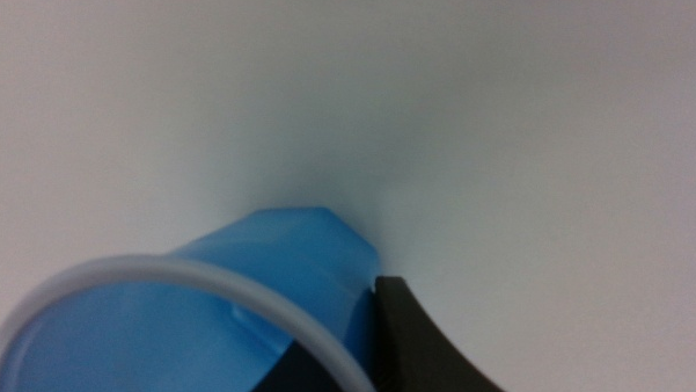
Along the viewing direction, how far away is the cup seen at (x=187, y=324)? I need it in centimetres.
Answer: 15.1 cm
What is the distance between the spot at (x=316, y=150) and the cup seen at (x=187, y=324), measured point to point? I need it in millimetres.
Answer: 63 mm
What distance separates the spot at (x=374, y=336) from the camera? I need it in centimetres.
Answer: 11.1 cm
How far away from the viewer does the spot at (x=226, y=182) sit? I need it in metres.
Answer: 0.149 m
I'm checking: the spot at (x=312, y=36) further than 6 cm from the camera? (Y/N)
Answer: Y
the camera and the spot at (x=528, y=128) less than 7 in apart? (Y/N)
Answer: Y
